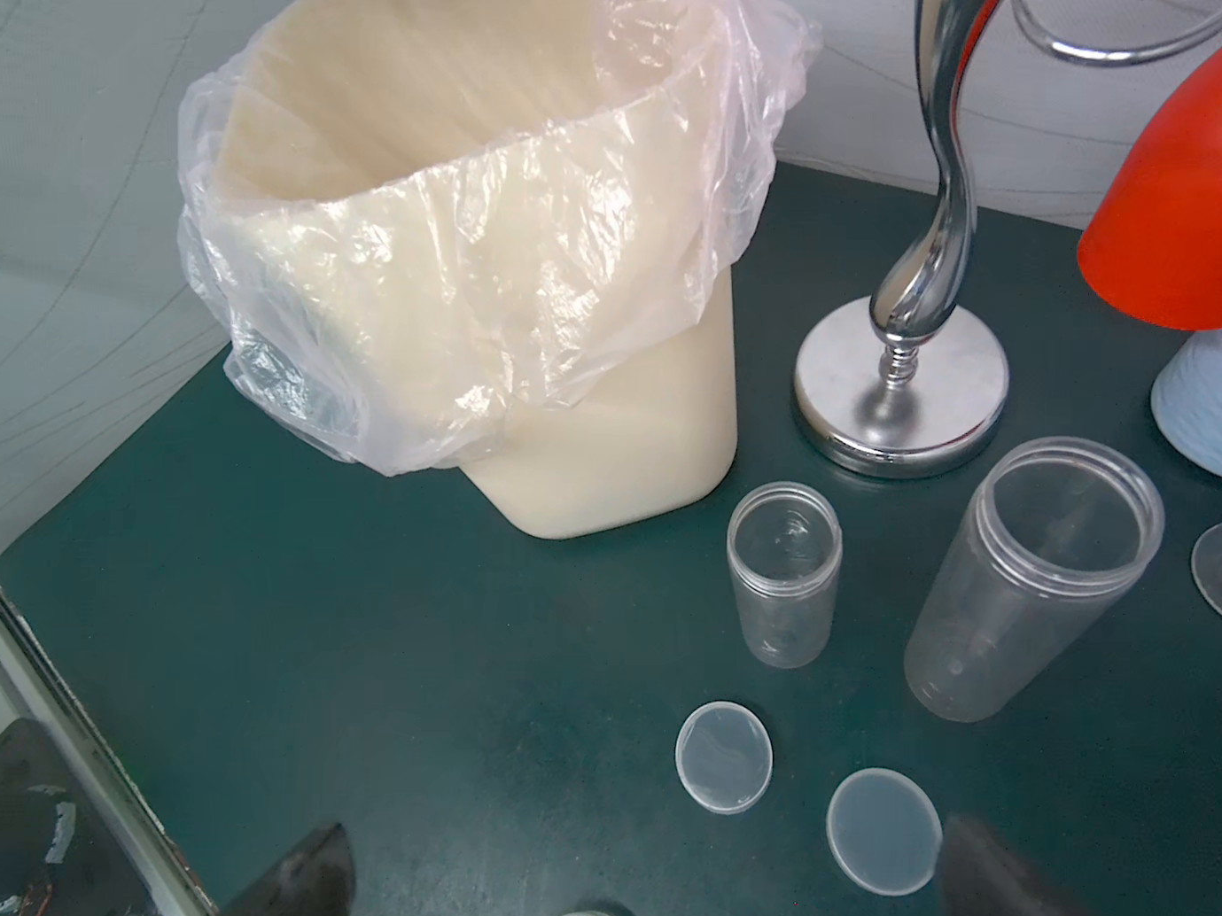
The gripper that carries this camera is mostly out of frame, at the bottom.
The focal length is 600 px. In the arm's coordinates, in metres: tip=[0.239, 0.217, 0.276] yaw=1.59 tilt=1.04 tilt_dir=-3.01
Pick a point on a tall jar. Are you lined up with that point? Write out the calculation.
Tall jar: pixel (1031, 581)
Where the gripper would land if lowered vertically: (739, 905)
Gap right in the picture ~ 0.119 m
Gap up in the picture ~ 0.089 m
Picture right, in the arm's axes = (cos(yaw), sin(yaw)) = (cos(1.59), sin(1.59)) = (-0.019, 1.000)
Picture up, in the arm's axes = (-sin(yaw), cos(yaw)) = (-1.000, -0.019)
Move = gap right * picture right + gap up * picture up = 0.119 * (-0.019, 1.000) + 0.089 * (-1.000, -0.019) = (-0.091, 0.117) m
New position = tip + move = (0.239, 0.217) + (-0.091, 0.117) = (0.148, 0.334) m
Distance to move = sqrt((-0.091)**2 + 0.117**2) = 0.148 m
Lined up (within 0.02 m)? 0.148 >= 0.02, so no
